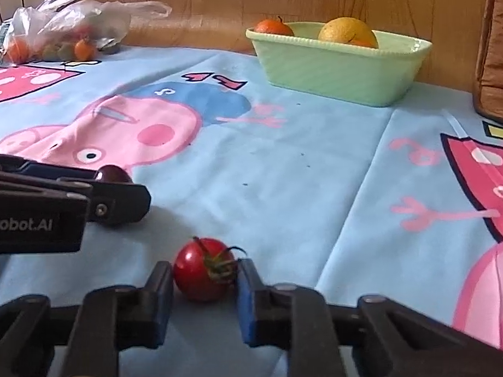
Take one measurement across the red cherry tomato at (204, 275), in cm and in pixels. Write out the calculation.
Physical size ≈ 2.3 cm
Endpoints: (204, 237), (204, 301)
Size in the image = 301 - 237 = 64 px
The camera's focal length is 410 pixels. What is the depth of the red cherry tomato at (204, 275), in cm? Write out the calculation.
Distance = focal length · physical size / size in the image = 410 · 2.3 / 64 = 14.7 cm
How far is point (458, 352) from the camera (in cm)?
5.7
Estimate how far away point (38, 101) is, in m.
0.392
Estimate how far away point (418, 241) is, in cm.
17.5
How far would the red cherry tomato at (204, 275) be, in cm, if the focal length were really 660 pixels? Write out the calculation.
Distance = focal length · physical size / size in the image = 660 · 2.3 / 64 = 23.7 cm
